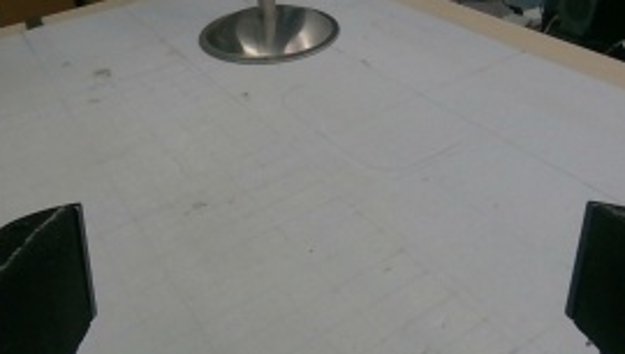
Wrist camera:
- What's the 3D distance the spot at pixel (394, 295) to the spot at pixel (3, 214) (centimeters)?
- 25.9 cm
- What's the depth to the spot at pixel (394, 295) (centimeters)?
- 26.2 cm
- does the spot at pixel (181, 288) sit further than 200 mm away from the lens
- yes
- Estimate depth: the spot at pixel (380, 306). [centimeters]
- 25.6 cm
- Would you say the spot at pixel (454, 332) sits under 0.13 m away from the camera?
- no
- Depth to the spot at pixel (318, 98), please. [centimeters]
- 42.5 cm
